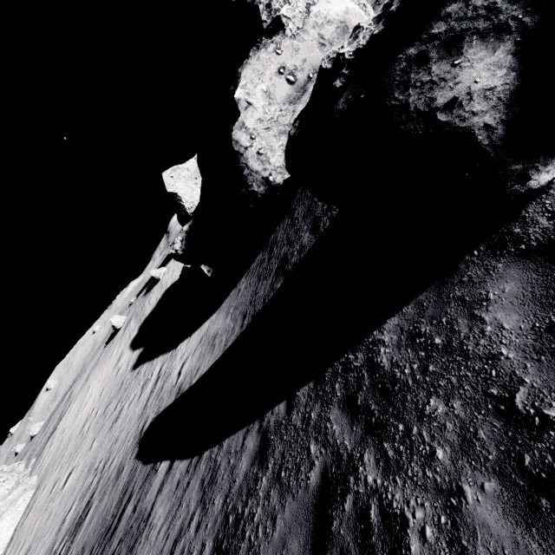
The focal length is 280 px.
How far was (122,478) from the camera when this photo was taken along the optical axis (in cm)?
1453

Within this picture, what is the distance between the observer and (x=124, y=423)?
20.5m

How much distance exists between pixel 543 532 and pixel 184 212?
36306 mm

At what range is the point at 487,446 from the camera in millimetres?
2434

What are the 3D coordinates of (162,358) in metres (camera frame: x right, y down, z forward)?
(-9.70, 6.85, 23.44)

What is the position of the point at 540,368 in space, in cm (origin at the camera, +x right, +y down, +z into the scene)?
(226, 78, 238)

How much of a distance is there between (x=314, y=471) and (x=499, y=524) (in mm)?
2550

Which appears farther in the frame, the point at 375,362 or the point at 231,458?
the point at 231,458

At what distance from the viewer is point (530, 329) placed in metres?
2.60

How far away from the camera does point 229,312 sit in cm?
1645

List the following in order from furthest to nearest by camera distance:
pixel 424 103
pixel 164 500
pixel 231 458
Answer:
pixel 164 500, pixel 231 458, pixel 424 103

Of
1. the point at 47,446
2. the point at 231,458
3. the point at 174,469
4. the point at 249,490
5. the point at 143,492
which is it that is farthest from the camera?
the point at 47,446

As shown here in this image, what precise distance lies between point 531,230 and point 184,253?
1831 cm

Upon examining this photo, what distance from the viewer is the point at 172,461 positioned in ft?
35.1

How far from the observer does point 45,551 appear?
16906 millimetres

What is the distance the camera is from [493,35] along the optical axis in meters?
3.18

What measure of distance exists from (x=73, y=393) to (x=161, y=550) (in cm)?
4271

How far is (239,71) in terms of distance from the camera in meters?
14.7

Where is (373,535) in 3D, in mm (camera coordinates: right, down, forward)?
(1002, 2696, 2900)

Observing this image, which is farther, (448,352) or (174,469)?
(174,469)

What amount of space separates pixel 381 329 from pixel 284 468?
297 cm

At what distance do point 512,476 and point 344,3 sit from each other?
18690 mm

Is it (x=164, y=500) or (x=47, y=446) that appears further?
(x=47, y=446)
